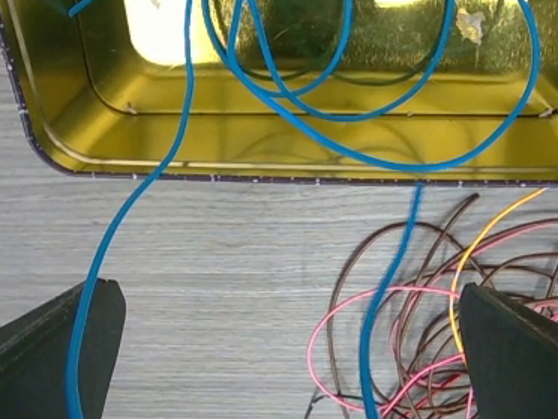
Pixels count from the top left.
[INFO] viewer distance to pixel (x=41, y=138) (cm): 16.6
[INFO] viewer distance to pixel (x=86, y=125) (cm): 18.7
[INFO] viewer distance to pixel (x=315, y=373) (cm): 28.0
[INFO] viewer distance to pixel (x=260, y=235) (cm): 24.2
